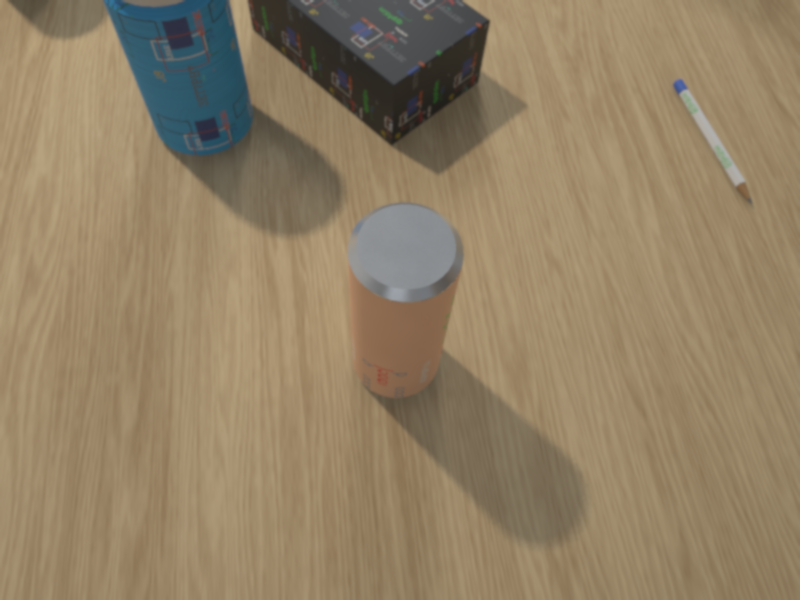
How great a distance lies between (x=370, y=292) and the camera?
30.1 cm

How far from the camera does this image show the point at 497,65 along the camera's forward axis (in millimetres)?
547

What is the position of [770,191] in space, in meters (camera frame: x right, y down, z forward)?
(0.272, -0.080, 0.499)

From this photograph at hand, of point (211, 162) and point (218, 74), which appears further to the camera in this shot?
point (211, 162)

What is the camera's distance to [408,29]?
47.5 centimetres

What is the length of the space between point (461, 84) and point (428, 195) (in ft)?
0.325

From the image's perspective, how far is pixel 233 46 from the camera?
43.5cm

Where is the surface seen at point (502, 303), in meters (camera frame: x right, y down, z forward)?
(0.067, 0.002, 0.447)

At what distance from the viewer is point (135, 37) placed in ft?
1.300

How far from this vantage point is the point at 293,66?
537 mm

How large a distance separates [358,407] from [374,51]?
240mm

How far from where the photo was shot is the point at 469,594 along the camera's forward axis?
36.4 centimetres

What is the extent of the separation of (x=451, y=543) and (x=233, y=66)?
0.324 meters

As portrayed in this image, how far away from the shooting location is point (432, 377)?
410 mm

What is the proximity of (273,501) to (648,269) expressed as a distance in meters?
0.287

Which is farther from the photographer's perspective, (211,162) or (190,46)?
(211,162)

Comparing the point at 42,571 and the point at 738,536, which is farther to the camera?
the point at 738,536
